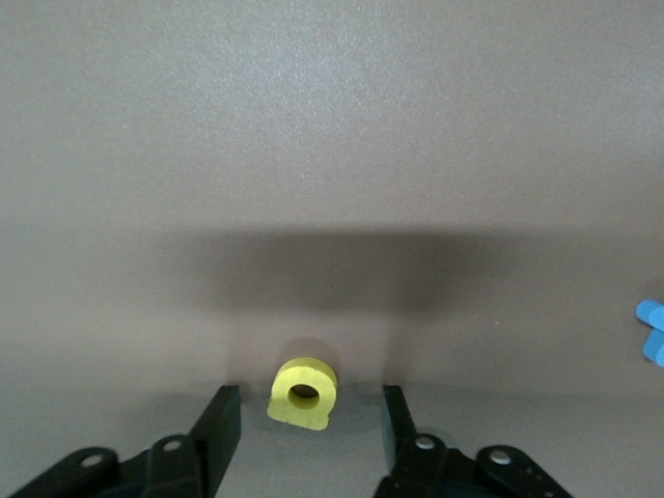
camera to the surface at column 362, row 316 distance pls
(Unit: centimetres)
Roughly 15.1 centimetres.

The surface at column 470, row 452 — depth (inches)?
Depth: 6.4 inches.

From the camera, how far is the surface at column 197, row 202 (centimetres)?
Approximately 14.2 centimetres.

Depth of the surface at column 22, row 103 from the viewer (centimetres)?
13.6 centimetres.

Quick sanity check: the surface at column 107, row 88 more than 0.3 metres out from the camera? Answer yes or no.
No.

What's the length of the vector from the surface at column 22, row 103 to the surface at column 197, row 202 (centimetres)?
It comes to 6.7 centimetres.

